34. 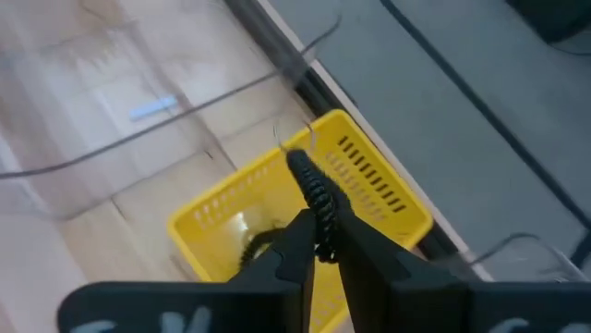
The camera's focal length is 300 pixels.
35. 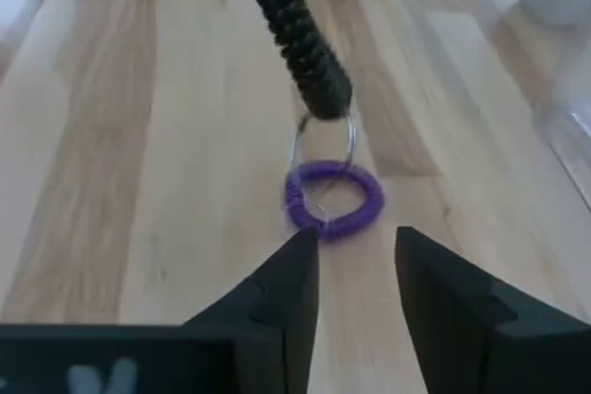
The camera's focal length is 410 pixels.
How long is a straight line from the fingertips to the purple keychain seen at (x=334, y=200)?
11.2 cm
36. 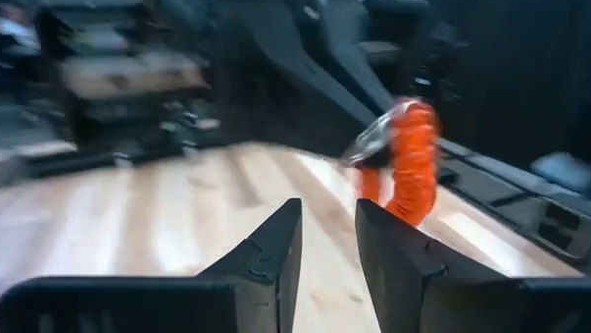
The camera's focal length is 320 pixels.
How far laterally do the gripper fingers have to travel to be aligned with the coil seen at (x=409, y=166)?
Right by 2.2 cm
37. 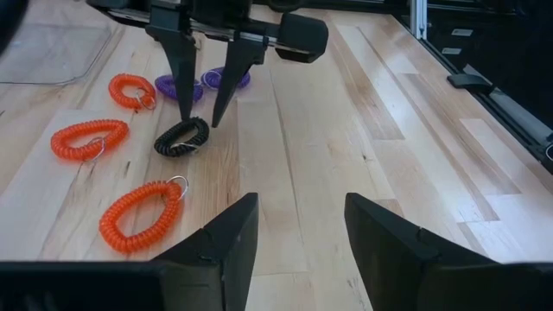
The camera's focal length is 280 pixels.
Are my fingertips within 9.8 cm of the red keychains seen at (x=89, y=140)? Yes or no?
No
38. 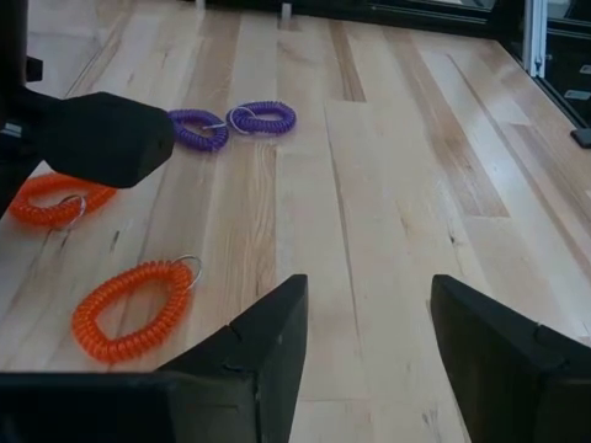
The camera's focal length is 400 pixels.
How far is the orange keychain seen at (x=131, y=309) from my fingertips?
15.9 cm
